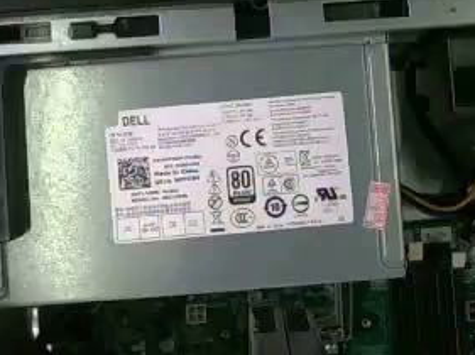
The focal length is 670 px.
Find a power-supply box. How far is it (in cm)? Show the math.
Location: (205, 173)
Opposite edges: (27, 184), (395, 158)
Size in pixels = sqrt((395 - 27)^2 + (184 - 158)^2) = 369 px
Physical size ≈ 11.9 cm
Depth = focal length * physical size / size in pixels = 670 * 11.9 / 369 = 21.6 cm
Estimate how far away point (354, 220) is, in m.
0.215
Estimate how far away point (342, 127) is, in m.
0.217
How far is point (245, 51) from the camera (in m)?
0.216
